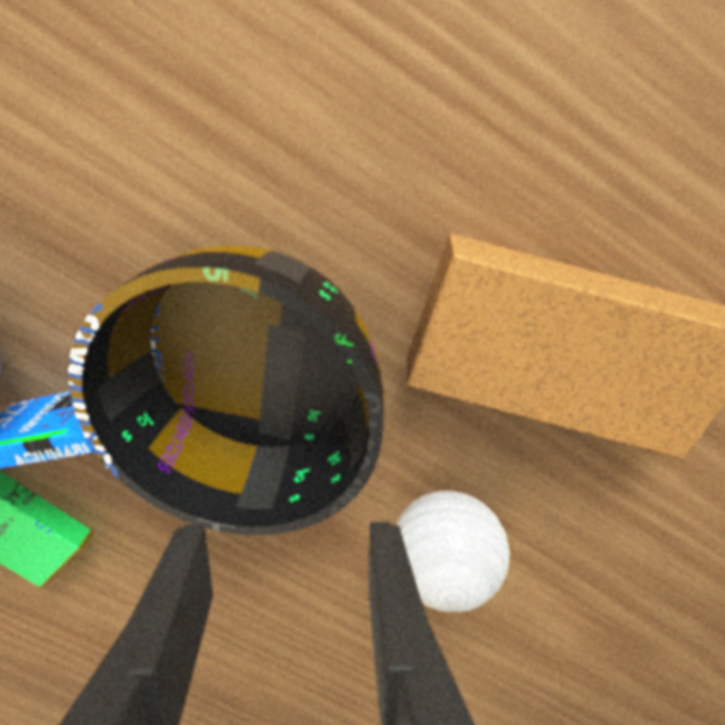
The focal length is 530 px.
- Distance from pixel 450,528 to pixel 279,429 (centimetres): 7.2
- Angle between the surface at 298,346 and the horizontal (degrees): 0
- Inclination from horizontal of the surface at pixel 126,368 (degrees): 79
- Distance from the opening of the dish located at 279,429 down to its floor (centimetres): 3.7
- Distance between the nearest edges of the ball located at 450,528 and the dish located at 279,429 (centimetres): 3.0
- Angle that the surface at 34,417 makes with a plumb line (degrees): 0
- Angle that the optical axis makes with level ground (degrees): 61
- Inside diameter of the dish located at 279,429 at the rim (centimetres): 8.8
